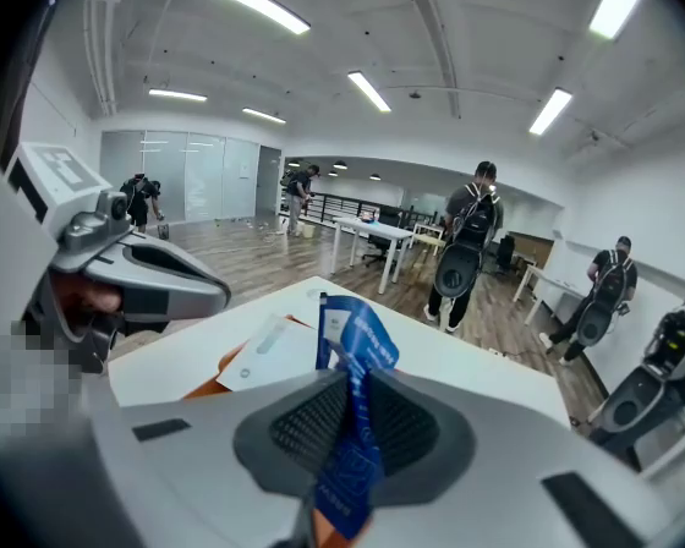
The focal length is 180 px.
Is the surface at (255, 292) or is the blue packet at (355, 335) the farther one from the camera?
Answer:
the surface at (255, 292)
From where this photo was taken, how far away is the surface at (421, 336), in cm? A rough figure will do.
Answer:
about 41 cm
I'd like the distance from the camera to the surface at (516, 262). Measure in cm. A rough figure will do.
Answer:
about 365 cm
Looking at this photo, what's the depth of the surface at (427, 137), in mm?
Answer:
about 3322 mm
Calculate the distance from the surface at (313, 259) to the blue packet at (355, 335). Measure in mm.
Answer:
about 2869 mm
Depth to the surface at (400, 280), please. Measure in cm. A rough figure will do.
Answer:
about 256 cm
